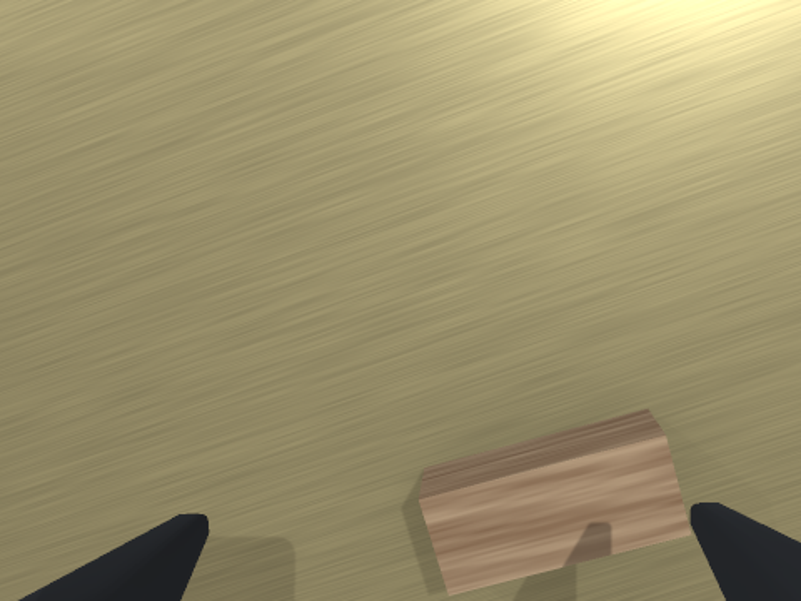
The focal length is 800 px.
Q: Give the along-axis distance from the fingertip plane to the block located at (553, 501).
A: About 48 millimetres
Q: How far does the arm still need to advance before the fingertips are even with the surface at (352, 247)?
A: About 77 millimetres
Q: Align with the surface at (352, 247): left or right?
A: Left
